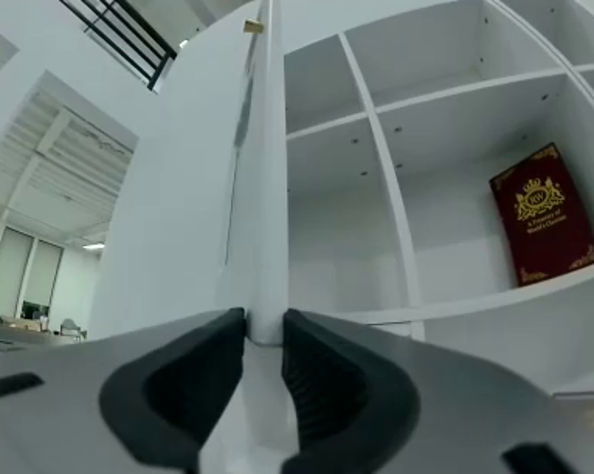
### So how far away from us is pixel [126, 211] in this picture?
Close to 1.113m.

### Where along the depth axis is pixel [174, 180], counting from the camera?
0.995m, roughly.

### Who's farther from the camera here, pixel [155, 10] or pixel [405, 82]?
Pixel [155, 10] sits farther back.

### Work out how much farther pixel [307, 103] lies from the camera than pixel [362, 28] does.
Roughly 0.225m.

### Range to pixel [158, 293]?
The depth is 0.809m.

